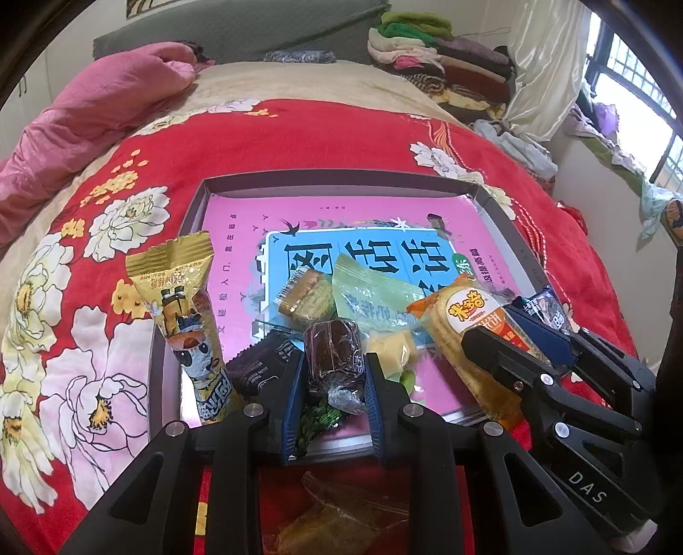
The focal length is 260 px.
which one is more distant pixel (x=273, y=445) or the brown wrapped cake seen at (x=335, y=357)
the brown wrapped cake seen at (x=335, y=357)
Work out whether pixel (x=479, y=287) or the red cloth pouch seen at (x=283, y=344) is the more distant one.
red cloth pouch not visible
